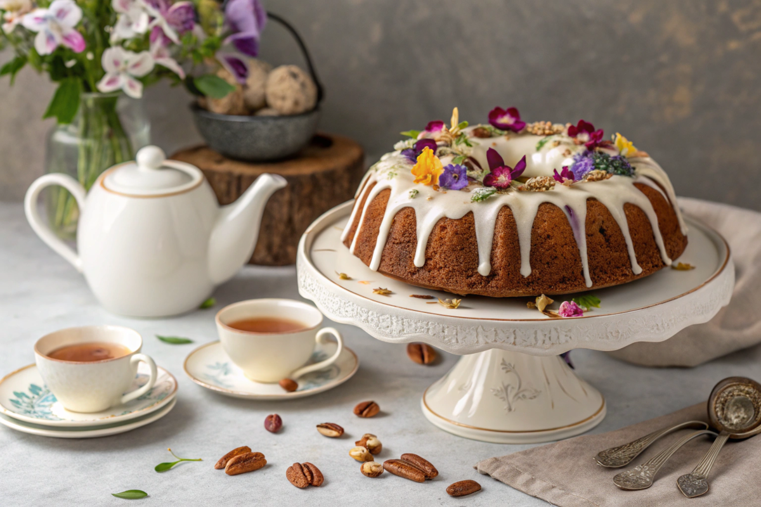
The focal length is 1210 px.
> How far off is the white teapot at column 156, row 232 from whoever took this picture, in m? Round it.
1.08 m
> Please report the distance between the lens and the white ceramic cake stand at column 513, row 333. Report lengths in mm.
836 mm
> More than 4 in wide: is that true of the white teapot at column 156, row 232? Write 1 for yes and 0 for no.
1
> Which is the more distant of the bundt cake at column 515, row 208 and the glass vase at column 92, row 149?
The glass vase
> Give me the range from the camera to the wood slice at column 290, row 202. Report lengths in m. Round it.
1.25 m
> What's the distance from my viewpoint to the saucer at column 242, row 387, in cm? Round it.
97 cm
